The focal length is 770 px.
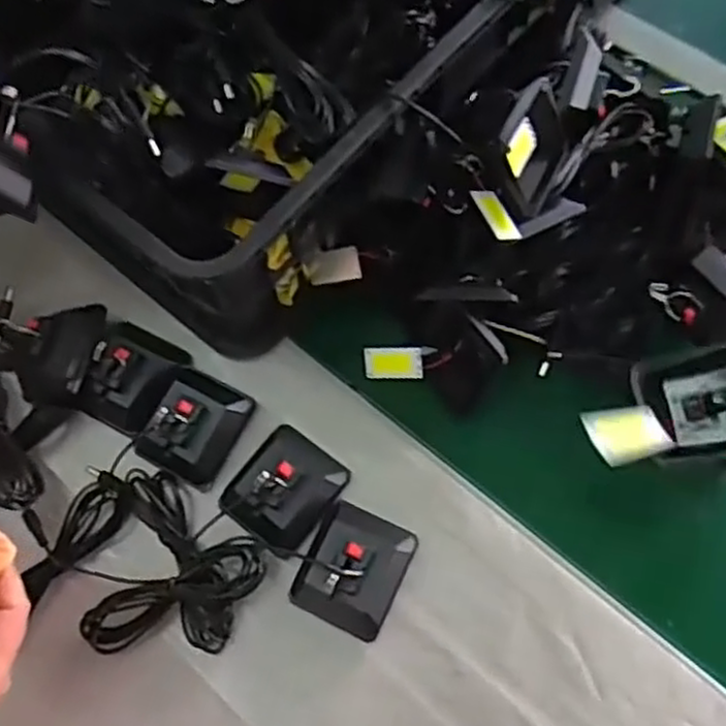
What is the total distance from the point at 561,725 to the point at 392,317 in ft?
1.025

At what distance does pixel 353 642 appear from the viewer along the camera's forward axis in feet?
1.708

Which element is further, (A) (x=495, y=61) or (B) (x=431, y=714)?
(A) (x=495, y=61)

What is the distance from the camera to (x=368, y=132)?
0.522 meters

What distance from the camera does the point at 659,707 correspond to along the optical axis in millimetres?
496

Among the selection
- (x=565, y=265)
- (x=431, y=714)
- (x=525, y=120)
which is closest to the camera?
(x=431, y=714)

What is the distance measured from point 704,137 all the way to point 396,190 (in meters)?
0.240

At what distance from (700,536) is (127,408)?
1.527 feet

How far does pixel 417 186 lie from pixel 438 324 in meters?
0.106

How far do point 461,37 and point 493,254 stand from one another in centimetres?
16.1

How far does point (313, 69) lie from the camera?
539 mm

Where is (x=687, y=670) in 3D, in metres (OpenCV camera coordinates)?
(0.213, 0.202, 0.503)

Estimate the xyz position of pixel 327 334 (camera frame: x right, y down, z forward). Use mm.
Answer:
(-28, -23, 614)

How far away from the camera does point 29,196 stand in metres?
0.500

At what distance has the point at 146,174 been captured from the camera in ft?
1.778

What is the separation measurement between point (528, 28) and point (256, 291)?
32.3 centimetres

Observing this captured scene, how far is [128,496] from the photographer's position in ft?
1.840

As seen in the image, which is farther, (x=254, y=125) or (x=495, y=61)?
(x=495, y=61)

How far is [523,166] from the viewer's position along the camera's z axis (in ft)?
1.822

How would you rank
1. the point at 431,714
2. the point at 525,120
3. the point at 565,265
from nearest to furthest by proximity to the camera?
1. the point at 431,714
2. the point at 525,120
3. the point at 565,265

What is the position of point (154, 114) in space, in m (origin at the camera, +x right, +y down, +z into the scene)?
(-0.151, -0.180, 0.554)

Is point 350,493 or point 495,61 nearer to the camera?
point 350,493

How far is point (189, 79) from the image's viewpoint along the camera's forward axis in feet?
1.804
